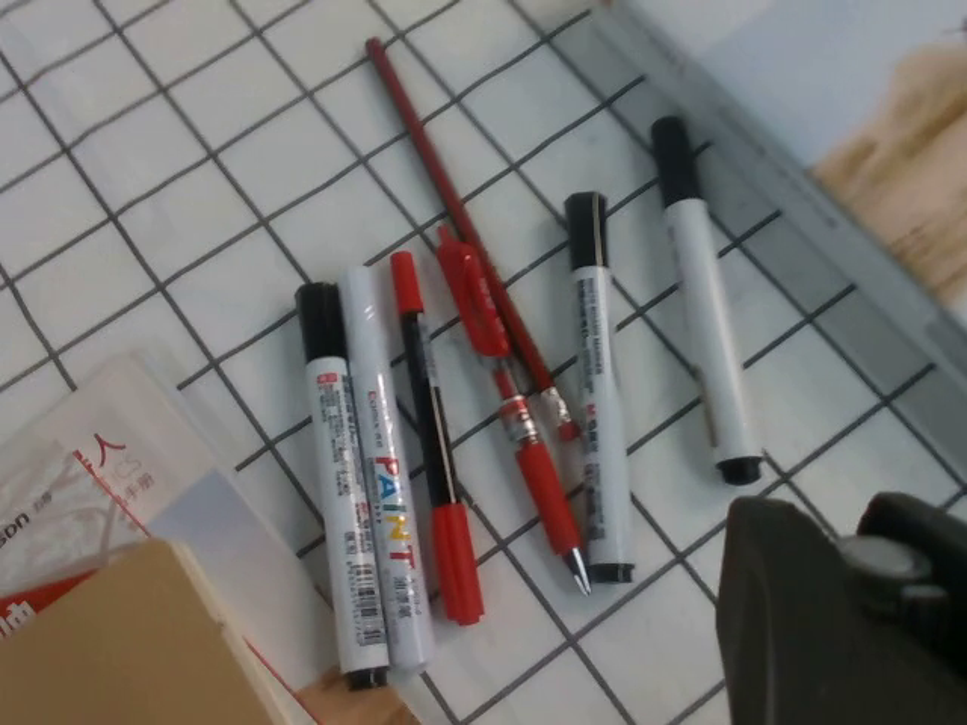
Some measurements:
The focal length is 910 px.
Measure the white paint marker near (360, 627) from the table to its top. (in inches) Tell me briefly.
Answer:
It's 0.8 inches tall.
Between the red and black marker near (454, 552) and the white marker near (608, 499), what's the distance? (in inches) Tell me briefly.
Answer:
Around 2.2 inches, point to point.
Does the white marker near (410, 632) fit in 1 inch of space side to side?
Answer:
yep
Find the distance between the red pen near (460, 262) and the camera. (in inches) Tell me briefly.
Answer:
It's roughly 13.6 inches from the lens.
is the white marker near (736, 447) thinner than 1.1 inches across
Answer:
yep
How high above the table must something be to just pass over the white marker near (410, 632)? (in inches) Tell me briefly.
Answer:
It reaches 0.6 inches.
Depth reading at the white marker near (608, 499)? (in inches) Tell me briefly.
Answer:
Somewhere near 12.3 inches.
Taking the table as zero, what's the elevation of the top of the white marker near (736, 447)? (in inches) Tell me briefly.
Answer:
It reaches 0.6 inches.
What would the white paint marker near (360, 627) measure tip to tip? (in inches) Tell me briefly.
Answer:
It's 5.7 inches long.
